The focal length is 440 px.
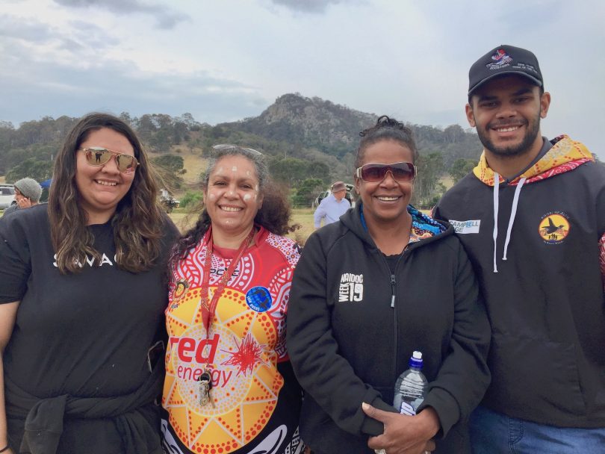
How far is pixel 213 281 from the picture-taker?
2.48 metres

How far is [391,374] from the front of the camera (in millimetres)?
2135

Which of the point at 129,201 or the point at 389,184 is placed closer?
the point at 389,184

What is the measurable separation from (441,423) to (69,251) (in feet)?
6.58

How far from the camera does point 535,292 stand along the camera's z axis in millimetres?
2213

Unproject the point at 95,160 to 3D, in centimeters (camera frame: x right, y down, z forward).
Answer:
(-115, -37, 246)

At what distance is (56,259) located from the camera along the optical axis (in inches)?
90.7

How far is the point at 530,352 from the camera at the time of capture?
221 cm

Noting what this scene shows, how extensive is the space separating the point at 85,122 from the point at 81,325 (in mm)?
1144

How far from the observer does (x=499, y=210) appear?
2.38 metres

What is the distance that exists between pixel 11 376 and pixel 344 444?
1.74 meters

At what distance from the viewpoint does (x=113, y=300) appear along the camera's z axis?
232cm

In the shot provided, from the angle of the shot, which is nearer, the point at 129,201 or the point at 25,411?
the point at 25,411

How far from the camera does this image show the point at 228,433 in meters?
2.30

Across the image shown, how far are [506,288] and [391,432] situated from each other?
3.07 feet

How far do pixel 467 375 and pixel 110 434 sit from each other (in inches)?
71.3

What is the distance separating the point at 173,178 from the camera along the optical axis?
10.9ft

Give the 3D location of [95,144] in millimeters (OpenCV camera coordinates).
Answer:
(-1177, -469, 2516)

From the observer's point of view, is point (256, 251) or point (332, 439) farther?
point (256, 251)

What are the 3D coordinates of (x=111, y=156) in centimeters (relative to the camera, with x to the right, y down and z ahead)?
(-108, -40, 251)

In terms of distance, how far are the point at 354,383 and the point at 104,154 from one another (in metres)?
1.82
